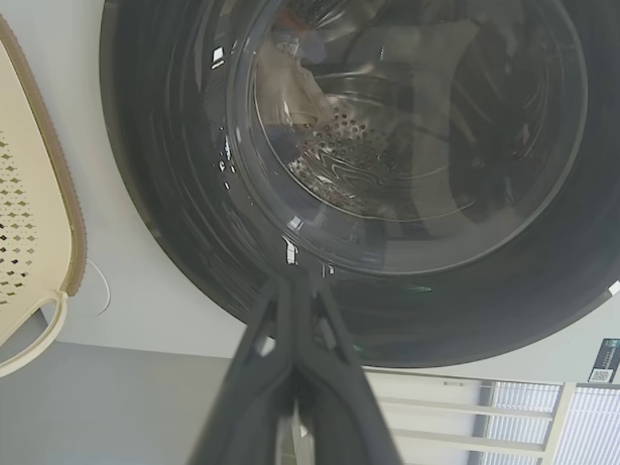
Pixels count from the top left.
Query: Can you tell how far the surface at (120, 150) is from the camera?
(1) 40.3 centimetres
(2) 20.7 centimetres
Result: (1) 40.3 centimetres
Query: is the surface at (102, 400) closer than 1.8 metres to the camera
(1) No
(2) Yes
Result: (2) Yes
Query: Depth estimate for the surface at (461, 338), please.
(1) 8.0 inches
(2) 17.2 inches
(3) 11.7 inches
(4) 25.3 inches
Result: (2) 17.2 inches
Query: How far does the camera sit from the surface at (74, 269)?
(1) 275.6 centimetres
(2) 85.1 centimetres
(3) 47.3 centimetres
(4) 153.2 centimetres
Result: (3) 47.3 centimetres
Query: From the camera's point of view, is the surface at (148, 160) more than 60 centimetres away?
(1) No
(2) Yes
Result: (1) No
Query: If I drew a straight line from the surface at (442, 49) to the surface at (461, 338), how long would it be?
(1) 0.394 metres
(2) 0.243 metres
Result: (2) 0.243 metres
